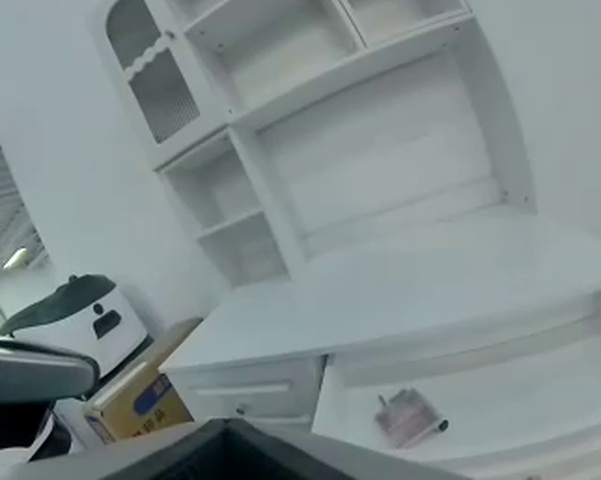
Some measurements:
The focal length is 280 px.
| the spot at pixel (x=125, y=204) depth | 1175 mm |
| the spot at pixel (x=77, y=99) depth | 1072 mm |
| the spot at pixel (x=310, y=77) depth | 700 mm |
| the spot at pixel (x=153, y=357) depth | 883 mm |
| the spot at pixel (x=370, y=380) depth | 539 mm |
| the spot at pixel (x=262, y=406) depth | 557 mm |
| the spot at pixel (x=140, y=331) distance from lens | 1157 mm |
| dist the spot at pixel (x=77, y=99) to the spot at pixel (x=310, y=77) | 1202 mm |
